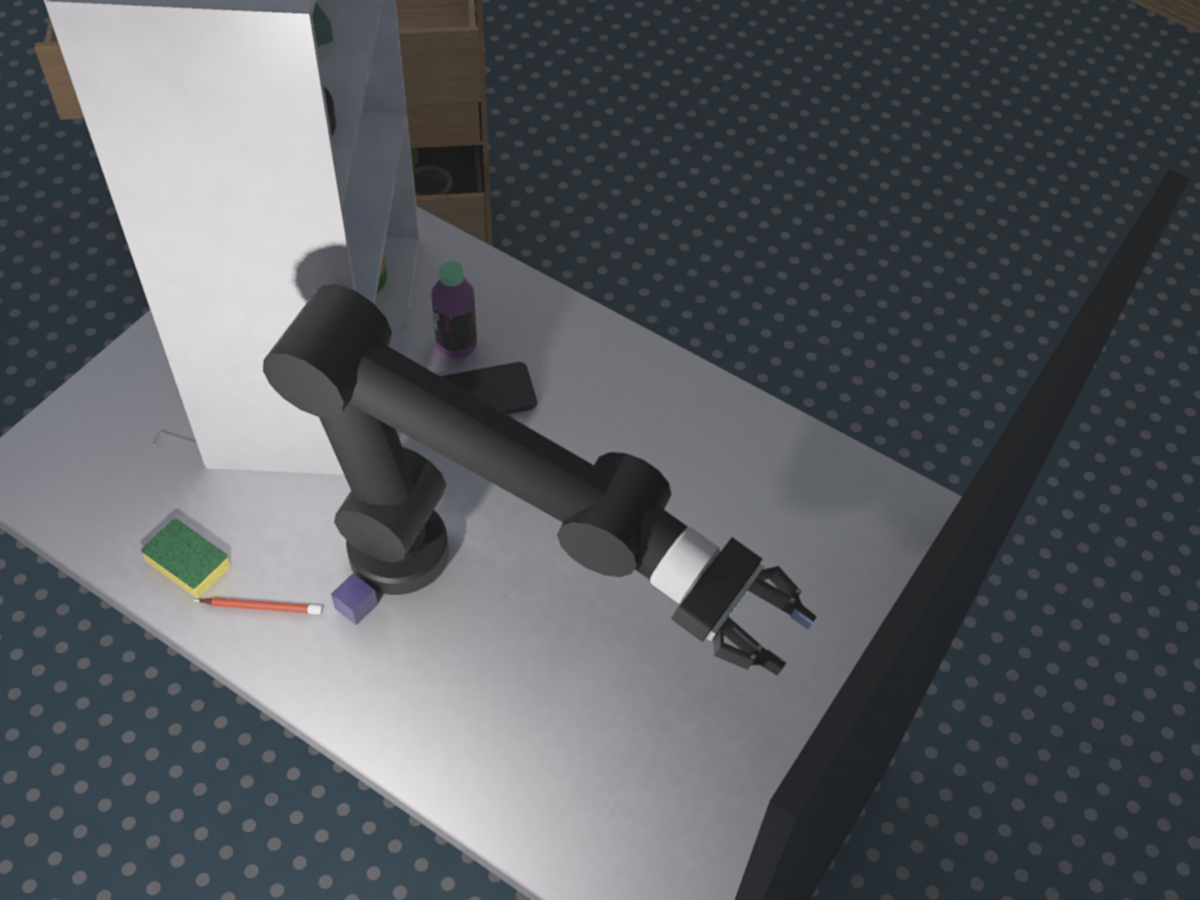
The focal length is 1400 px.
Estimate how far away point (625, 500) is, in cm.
142.4
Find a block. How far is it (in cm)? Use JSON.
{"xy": [354, 599], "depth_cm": 157.1}
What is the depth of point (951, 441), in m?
2.727
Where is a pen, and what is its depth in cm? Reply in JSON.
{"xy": [262, 605], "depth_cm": 159.1}
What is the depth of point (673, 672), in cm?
157.1
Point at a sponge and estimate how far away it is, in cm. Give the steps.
Position in the image: (186, 557)
Edge pixels: (171, 578), (201, 536)
Span in the image = sqrt((201 - 171)**2 + (578 - 536)**2) = 52 px
Actual span ~ 5.9 cm
Distance = focal length * actual span / span in the image = 1400 * 5.9 / 52 = 158.8 cm
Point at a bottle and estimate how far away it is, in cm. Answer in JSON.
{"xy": [454, 312], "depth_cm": 174.9}
